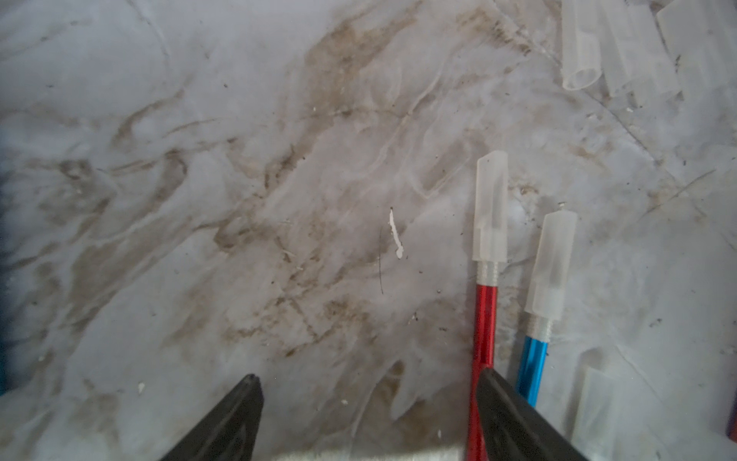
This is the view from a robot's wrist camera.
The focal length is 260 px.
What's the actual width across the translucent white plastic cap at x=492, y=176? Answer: 1.4 cm
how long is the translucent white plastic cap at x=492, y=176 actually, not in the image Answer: 4.3 cm
